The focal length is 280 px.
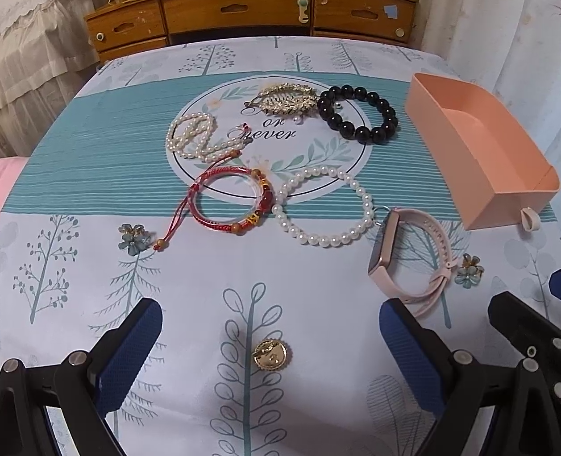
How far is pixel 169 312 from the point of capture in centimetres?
16.0

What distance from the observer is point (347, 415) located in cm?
12.7

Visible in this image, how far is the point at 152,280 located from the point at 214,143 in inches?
5.42

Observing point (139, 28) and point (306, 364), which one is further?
point (139, 28)

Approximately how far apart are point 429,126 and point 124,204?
294 millimetres

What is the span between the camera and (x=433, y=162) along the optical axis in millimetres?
231

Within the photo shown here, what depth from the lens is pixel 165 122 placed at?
0.264 m

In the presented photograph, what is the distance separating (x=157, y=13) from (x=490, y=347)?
112.2cm

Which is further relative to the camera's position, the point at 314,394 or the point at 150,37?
the point at 150,37

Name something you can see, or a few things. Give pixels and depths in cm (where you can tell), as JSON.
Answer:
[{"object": "gold leaf brooch", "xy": [286, 99], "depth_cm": 27.9}, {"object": "red cord bangle", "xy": [230, 200]}, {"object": "wooden dresser", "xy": [252, 14], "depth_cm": 68.4}, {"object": "gold round brooch", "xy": [271, 354], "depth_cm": 14.7}, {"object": "pearl strand", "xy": [198, 138]}, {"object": "pink open box", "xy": [479, 148], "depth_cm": 24.5}]

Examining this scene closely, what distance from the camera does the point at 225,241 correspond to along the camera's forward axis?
0.615 ft

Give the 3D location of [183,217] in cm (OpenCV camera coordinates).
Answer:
(-7.4, -0.8, 19.8)

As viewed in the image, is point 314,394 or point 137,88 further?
point 137,88

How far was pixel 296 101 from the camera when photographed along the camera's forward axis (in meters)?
0.263

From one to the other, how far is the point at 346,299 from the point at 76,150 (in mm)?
326

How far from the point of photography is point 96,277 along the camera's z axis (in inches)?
6.71

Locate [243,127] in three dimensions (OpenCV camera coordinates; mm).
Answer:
(-34, -95, 246)

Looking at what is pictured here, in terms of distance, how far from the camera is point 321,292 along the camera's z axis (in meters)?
0.169
